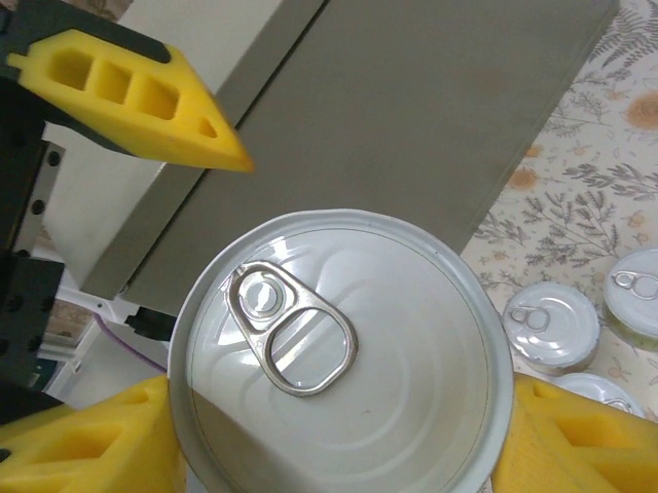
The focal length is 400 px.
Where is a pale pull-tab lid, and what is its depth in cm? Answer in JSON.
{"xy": [265, 297], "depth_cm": 8.8}
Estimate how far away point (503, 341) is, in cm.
7.8
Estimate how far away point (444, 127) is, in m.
0.341
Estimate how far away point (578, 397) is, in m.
0.074
